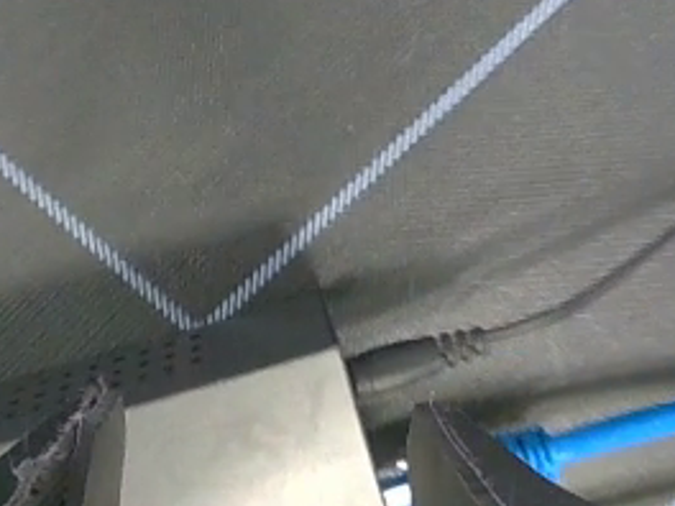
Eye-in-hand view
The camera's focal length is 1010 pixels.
From the viewpoint of this photo, the point at (236, 131) is 18 centimetres away.
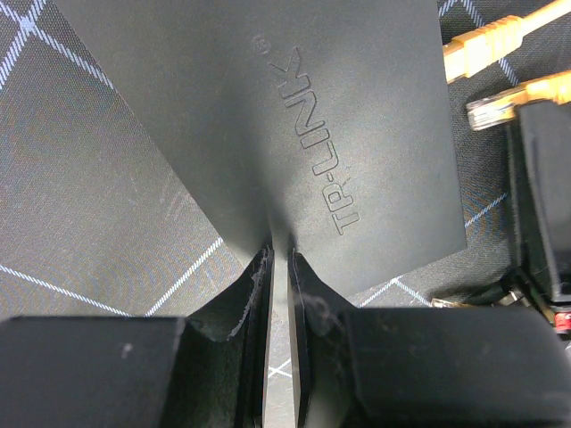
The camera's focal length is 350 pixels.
From the viewpoint of this photo, the point at (222, 270) is 19 centimetres away.
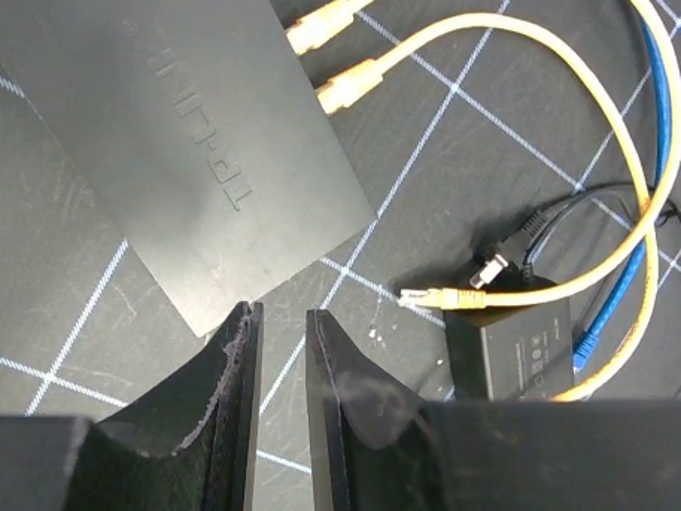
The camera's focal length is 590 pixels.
From the viewpoint of this photo, the point at (504, 182) is 33 centimetres away.
